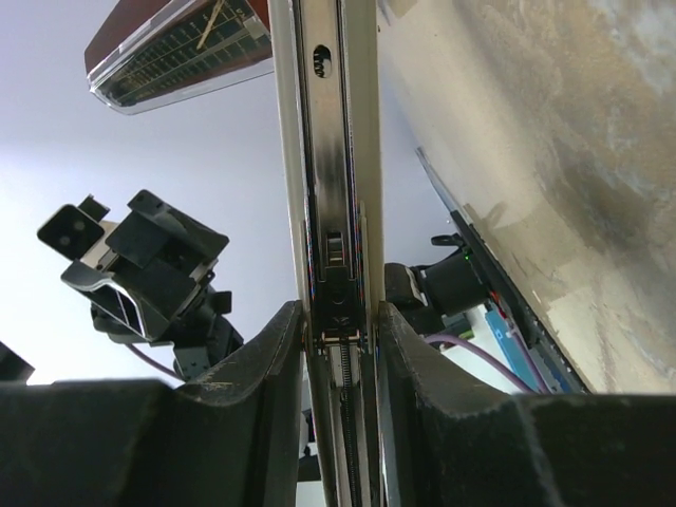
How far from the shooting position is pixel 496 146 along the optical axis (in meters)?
0.173

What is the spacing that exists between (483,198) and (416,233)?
49.2 cm

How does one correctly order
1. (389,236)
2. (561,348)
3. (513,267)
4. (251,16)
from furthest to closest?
1. (389,236)
2. (513,267)
3. (561,348)
4. (251,16)

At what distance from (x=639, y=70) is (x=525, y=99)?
54 millimetres

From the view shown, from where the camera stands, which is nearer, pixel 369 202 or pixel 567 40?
pixel 567 40

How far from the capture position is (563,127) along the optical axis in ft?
0.321

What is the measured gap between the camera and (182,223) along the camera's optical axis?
334 millimetres

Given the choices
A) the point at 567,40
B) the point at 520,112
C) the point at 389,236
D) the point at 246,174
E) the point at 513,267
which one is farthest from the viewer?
the point at 389,236

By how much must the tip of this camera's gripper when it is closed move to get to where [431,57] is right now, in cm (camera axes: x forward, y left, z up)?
(5.8, -4.4, 11.9)

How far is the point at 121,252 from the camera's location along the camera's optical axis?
354 millimetres

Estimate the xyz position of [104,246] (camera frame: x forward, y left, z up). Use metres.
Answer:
(0.368, 0.217, 0.012)

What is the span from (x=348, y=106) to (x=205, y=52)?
198 mm

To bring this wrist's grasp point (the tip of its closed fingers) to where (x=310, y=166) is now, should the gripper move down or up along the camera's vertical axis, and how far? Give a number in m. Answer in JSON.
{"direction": "up", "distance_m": 0.047}

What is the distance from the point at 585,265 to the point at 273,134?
23.28 inches

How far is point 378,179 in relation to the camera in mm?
129

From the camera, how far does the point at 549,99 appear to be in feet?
0.319

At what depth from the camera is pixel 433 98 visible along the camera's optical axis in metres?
0.272

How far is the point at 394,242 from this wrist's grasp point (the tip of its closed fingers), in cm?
64.6

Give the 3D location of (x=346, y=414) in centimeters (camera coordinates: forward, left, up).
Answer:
(14.6, 0.0, -5.4)

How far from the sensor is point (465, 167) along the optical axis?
11.47 inches

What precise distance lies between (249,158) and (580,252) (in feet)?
2.013

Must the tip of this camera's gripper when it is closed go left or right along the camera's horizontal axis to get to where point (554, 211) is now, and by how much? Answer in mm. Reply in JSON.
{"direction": "right", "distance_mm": 73}

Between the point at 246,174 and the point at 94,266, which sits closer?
the point at 94,266

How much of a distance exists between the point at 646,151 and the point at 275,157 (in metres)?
0.650

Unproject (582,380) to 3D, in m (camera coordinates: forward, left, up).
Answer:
(0.279, -0.160, -0.082)

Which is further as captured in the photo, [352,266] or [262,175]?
[262,175]

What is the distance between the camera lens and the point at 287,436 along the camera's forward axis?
0.089 m
